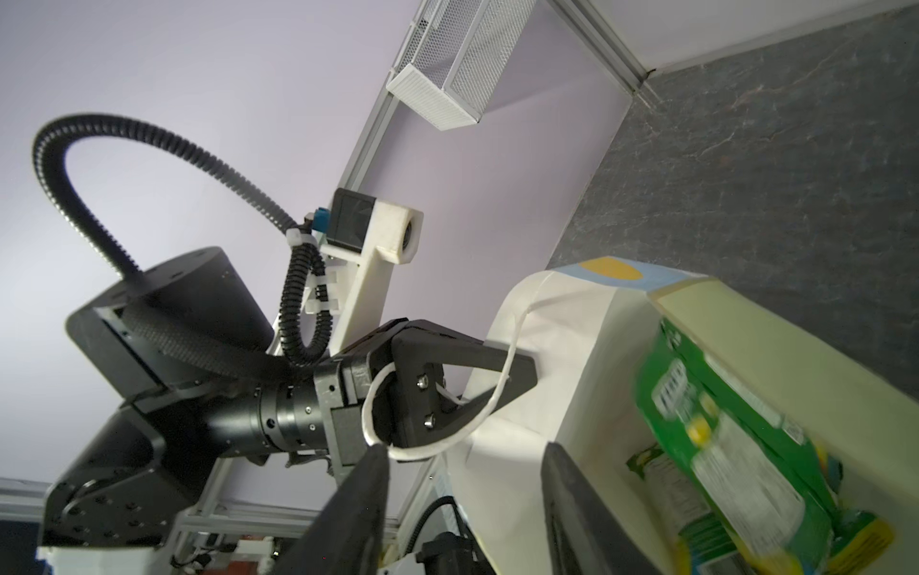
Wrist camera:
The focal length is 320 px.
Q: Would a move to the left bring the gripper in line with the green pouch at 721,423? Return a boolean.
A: false
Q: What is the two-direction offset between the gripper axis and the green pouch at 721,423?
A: 13.9 cm to the right, then 5.4 cm down
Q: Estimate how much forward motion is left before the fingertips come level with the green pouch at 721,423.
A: roughly 6.2 cm
